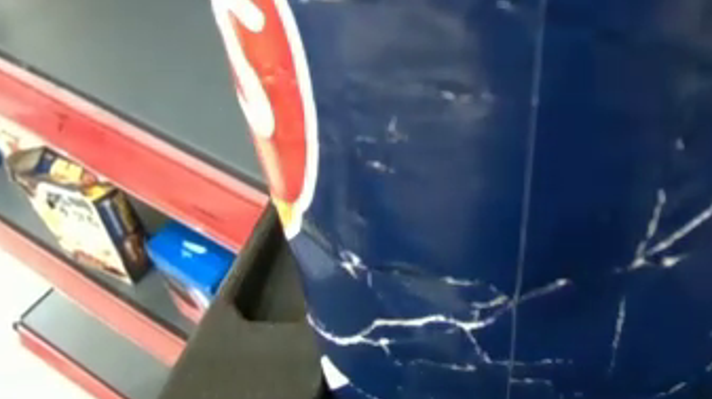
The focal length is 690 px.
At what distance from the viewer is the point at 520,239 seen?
56 mm

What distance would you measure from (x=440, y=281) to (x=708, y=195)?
2.4cm

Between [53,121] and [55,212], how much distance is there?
38.9 centimetres

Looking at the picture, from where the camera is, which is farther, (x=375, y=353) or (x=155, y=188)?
(x=155, y=188)

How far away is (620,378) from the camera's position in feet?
0.218

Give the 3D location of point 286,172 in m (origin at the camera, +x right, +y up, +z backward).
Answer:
(-0.006, 0.002, -0.063)

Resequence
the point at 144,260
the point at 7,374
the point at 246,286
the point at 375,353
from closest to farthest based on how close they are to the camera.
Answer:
the point at 375,353, the point at 246,286, the point at 144,260, the point at 7,374

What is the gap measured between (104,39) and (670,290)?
19.81 inches

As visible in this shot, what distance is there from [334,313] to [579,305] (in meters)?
0.024

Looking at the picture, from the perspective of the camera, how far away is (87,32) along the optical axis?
20.09 inches

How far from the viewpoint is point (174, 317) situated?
0.834 meters

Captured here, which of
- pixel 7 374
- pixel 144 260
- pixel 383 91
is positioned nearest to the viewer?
pixel 383 91

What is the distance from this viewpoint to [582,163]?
50 mm

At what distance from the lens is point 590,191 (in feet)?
0.170

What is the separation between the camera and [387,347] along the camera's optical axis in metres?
0.070

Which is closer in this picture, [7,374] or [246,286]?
[246,286]

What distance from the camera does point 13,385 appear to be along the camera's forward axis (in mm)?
1602

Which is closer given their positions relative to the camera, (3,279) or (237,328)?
(237,328)

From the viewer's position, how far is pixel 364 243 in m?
0.062

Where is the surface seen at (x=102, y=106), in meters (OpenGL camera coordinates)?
(-0.156, 0.059, -0.458)

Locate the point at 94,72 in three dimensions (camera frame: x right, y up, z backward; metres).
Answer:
(-0.170, 0.085, -0.481)

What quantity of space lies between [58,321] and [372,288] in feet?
5.220

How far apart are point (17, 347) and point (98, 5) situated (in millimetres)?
1273
